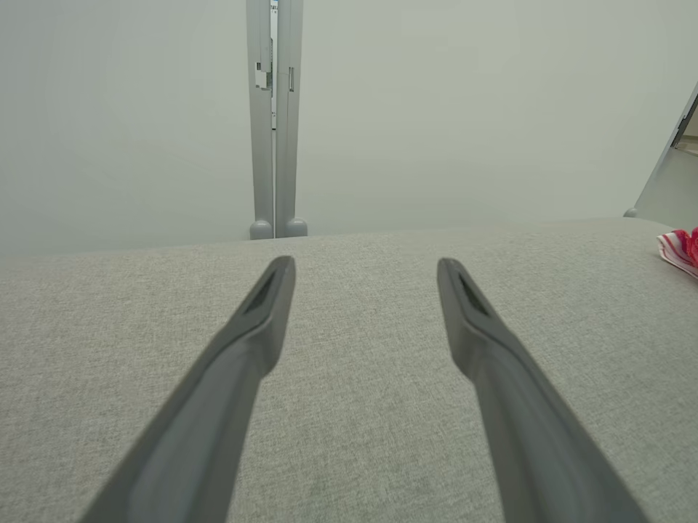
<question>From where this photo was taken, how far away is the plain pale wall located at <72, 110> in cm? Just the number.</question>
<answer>48.6</answer>
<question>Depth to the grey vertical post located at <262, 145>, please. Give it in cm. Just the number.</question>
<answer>59.1</answer>
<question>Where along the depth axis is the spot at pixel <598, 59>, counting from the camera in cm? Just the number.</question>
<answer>68.0</answer>
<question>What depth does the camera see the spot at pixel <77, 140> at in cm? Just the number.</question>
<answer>50.8</answer>
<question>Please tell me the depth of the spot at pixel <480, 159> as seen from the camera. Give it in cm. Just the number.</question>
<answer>72.8</answer>
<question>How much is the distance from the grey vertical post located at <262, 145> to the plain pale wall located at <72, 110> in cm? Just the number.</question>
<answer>26.7</answer>
